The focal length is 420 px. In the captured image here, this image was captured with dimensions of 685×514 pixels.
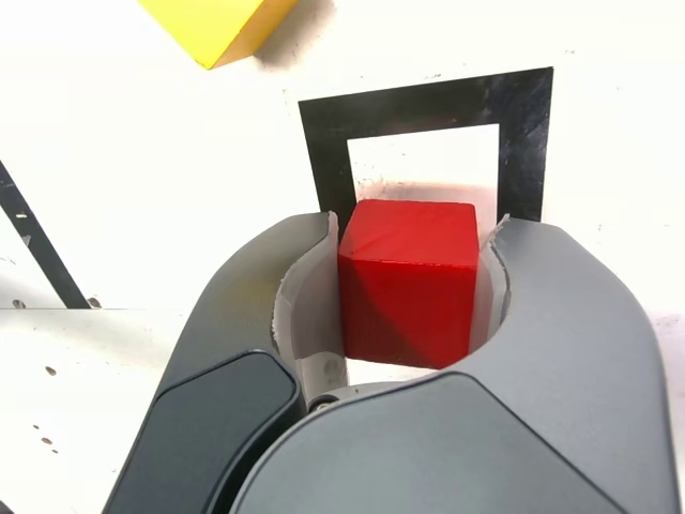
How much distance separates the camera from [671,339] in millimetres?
197

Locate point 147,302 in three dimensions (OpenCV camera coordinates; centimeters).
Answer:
(-11.9, 2.8, 25.8)

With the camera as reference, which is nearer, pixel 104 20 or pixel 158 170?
pixel 104 20

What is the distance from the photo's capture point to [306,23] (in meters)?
0.156

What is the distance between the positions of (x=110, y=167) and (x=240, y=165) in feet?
0.233

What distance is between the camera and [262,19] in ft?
0.442

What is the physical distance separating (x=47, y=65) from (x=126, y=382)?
22.0 centimetres

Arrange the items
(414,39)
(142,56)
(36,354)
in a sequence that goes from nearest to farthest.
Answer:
(414,39) → (142,56) → (36,354)

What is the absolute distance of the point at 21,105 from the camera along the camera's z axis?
0.200 m

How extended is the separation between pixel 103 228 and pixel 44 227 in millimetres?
41

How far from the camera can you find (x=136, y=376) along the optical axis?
0.991 ft

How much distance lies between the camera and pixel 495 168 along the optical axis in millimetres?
171

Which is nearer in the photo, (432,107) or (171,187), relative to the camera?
(432,107)

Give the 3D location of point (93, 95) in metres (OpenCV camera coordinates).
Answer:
(-0.113, -0.074, 0.190)

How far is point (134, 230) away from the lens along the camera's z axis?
228 millimetres

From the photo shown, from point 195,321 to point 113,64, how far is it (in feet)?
0.504

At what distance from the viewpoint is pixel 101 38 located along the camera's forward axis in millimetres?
175

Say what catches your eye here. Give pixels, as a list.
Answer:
- red cube (409, 281)
